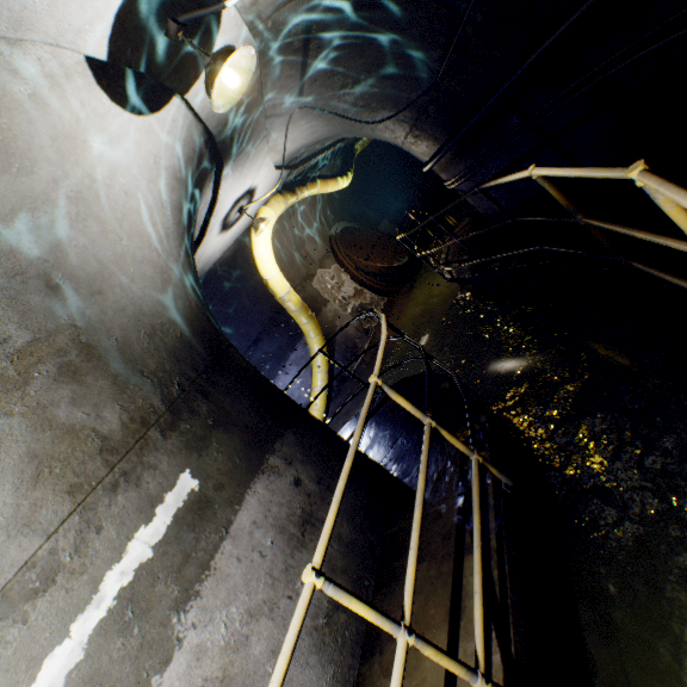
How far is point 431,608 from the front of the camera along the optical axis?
2610 mm

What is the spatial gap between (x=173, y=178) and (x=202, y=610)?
3.56 meters

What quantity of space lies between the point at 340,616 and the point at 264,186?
6617 millimetres

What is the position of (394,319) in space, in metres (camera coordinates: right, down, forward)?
(1.56, -0.77, 11.53)

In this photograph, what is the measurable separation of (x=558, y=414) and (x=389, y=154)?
15187mm

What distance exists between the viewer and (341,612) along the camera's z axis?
3010 mm

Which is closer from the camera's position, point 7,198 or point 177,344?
point 7,198

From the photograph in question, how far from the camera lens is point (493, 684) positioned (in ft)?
5.79

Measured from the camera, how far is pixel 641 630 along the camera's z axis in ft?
7.85

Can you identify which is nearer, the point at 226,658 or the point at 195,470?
the point at 226,658

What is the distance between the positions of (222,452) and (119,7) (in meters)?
2.98

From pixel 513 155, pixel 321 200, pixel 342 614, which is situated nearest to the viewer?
pixel 342 614

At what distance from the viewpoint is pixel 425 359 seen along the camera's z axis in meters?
3.48

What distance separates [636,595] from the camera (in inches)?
99.4

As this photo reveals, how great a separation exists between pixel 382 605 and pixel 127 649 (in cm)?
176

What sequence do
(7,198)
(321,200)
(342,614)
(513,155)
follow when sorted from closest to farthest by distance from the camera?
(7,198)
(342,614)
(513,155)
(321,200)

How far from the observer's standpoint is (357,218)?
14.4 metres

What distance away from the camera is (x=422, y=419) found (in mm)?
2690

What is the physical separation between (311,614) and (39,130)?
11.9ft

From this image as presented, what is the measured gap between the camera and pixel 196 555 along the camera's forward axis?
266 centimetres

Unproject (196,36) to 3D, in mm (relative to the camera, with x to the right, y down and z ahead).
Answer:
(-1091, -2292, 2833)

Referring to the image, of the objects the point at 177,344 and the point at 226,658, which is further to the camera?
the point at 177,344

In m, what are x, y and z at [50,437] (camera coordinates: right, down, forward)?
(-1.76, 0.56, 2.38)
